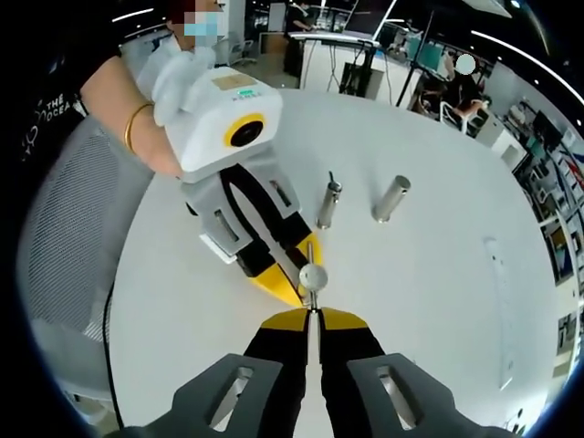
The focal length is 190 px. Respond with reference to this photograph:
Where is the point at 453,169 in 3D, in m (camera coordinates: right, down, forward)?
(0.339, -0.120, 0.326)

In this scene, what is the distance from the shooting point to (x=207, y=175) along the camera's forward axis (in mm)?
118

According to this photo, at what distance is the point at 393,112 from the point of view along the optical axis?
0.42 metres

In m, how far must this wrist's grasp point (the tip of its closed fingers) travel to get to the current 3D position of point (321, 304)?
0.05

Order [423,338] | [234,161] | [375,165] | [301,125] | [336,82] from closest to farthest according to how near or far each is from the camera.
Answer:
[234,161], [423,338], [375,165], [301,125], [336,82]

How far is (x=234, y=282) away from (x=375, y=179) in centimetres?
23.2

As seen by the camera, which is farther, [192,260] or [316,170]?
[316,170]

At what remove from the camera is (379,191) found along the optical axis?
10.07 inches

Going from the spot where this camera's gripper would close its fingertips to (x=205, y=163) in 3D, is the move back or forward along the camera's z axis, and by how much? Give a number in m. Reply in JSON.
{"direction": "back", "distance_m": 0.024}

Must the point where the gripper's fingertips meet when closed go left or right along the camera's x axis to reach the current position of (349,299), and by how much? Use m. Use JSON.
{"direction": "right", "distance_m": 0.041}

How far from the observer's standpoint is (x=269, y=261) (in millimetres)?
136

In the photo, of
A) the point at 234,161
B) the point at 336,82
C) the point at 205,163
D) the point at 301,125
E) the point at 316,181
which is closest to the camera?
the point at 205,163

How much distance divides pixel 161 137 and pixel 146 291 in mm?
164

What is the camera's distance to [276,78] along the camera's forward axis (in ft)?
7.57

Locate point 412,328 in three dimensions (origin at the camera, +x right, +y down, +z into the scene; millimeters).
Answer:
(118, 114, 162)

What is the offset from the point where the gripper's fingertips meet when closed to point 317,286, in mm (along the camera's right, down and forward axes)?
(5, -20, -2)

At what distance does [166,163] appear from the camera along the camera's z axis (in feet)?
0.37

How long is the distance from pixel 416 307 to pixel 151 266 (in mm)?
304

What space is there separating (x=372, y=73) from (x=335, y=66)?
0.43 meters

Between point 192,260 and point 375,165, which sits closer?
point 192,260

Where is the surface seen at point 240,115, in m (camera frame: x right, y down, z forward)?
(-0.031, -0.053, 0.082)

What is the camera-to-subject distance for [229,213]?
0.428 ft

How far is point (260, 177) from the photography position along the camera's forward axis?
0.487 feet

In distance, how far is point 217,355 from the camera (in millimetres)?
135

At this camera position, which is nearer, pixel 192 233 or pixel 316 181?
pixel 192 233

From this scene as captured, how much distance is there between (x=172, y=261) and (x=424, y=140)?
0.54 m

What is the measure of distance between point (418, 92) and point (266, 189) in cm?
241.1
